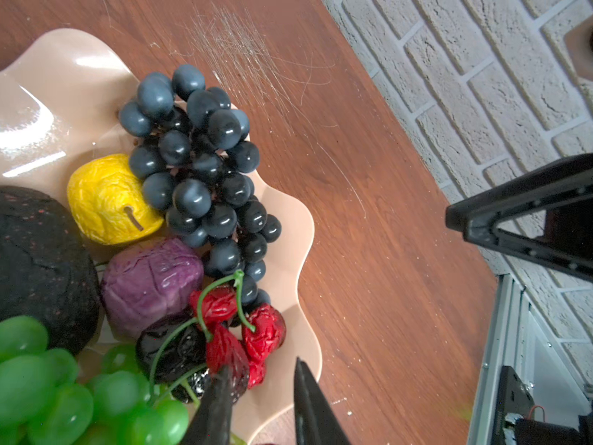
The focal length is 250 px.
Seen from the wrist camera, if a straight sideways move brings the gripper against the yellow fruit near x=106, y=198, which side of the yellow fruit near x=106, y=198, right or left, stays untouched?
A. left B. right
A

From the camera's perspective, if the gripper moves sideways to knock the yellow fruit near x=106, y=198 aside, is the gripper side closest to the yellow fruit near x=106, y=198 its left or right?
A. right B. left
B

